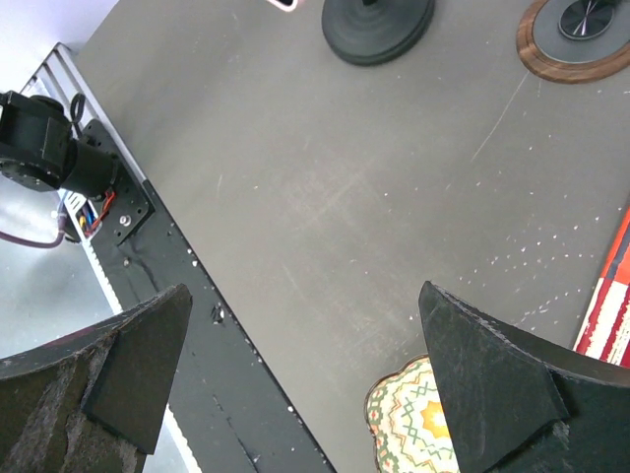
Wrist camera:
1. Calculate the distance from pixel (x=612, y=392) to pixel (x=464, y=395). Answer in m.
distance from pixel (x=612, y=392) to pixel (x=464, y=395) is roughly 0.057 meters
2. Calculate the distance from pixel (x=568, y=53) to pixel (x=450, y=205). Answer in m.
distance from pixel (x=568, y=53) to pixel (x=450, y=205) is roughly 0.148 meters
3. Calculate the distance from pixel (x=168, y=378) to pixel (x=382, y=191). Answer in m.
distance from pixel (x=168, y=378) to pixel (x=382, y=191) is roughly 0.269 meters
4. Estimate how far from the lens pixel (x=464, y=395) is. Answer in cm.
Along the camera's viewing axis, pixel (x=464, y=395) is 10.8 centimeters out.
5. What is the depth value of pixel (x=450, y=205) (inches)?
From the lens, pixel (x=450, y=205) is about 12.9 inches away.
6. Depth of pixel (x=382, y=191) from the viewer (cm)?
Relative to the camera, pixel (x=382, y=191) sits at a depth of 35.4 centimeters.
